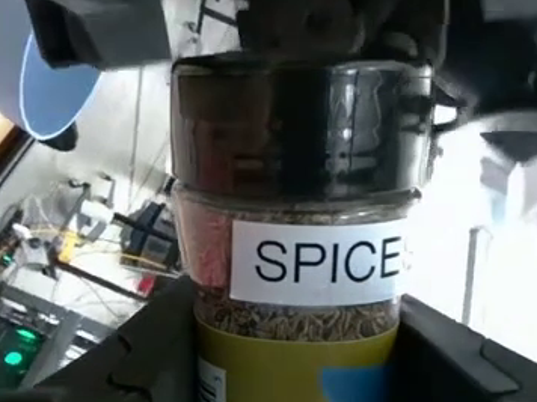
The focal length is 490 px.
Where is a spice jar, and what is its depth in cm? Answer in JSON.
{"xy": [300, 134], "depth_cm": 6.8}
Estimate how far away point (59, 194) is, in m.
3.40
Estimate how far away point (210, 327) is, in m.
0.08
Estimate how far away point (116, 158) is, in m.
4.36
